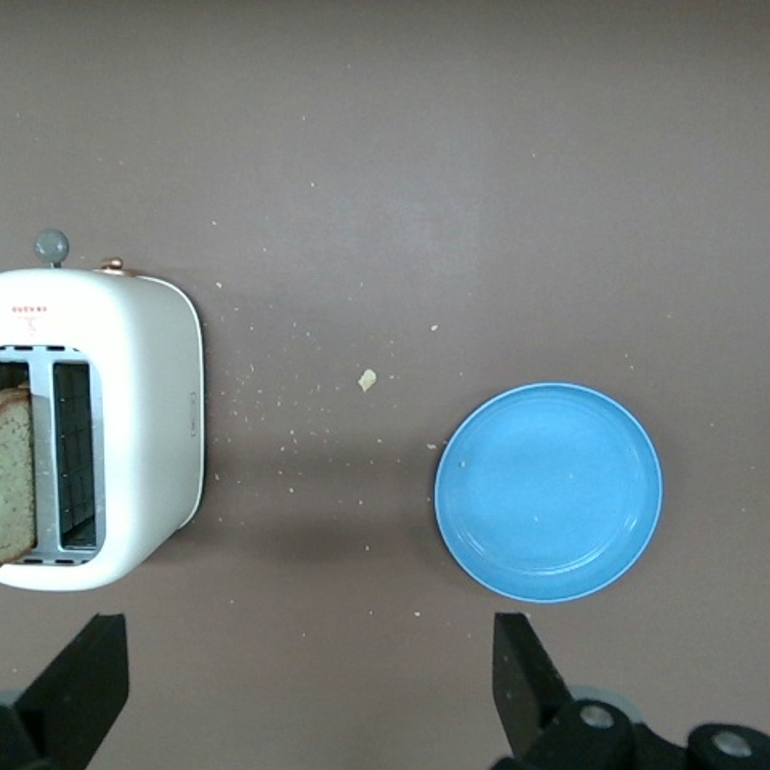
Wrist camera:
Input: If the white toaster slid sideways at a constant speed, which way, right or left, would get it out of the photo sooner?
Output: left
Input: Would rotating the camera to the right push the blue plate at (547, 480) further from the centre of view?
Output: no
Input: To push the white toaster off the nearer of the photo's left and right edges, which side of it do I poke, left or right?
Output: right
